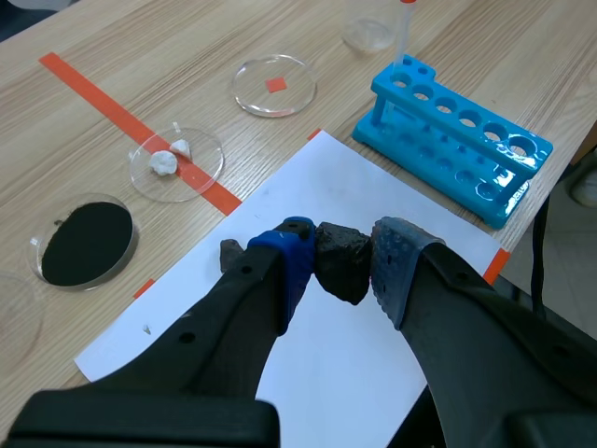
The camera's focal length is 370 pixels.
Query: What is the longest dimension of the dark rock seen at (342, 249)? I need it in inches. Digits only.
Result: 1.2
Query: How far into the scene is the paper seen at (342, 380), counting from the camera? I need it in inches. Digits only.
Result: 10.5
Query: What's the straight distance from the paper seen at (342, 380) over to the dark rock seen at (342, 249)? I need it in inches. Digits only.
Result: 6.5
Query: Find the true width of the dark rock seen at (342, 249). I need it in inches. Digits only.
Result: 0.8
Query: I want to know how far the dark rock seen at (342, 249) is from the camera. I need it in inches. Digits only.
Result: 5.5
